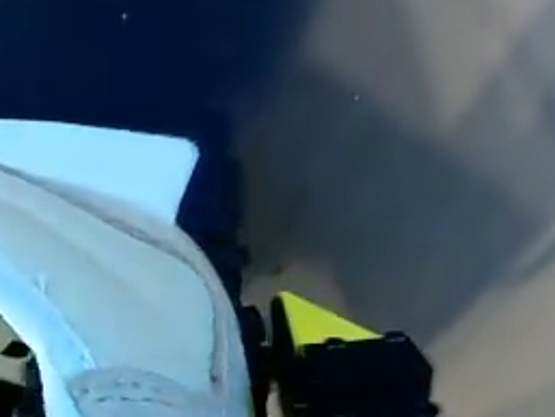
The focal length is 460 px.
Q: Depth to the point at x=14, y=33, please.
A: About 0.120 m.
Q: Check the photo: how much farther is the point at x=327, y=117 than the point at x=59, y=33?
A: About 0.033 m.
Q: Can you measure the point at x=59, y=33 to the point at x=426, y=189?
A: About 0.146 m.
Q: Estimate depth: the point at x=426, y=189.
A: About 0.177 m.
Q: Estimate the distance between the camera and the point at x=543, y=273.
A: About 0.215 m.
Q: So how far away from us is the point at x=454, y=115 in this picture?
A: About 0.172 m.
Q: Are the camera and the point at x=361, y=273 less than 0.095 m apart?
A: No.
